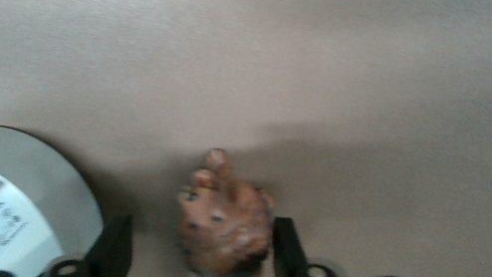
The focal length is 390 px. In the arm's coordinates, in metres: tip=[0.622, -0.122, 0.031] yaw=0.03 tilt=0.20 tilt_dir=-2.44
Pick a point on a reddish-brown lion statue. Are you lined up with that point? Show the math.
Reddish-brown lion statue: pixel (224, 225)
Where the gripper would land: (201, 250)
Gap right in the picture ~ 0.016 m
Gap up in the picture ~ 0.030 m
Picture right, in the arm's axes = (cos(yaw), sin(yaw)) = (cos(0.03), sin(0.03)) = (1.000, 0.030)
Picture up, in the arm's axes = (-sin(yaw), cos(yaw)) = (-0.030, 1.000)
Move = gap right * picture right + gap up * picture up = 0.016 * (1.000, 0.030) + 0.030 * (-0.030, 1.000) = (0.015, 0.030) m
Goal = tip + move = (0.622, -0.122) + (0.015, 0.030) = (0.637, -0.092) m
Distance to move = sqrt(0.015**2 + 0.030**2) = 0.034 m
Lined up (within 0.02 m)? 0.034 >= 0.02, so no
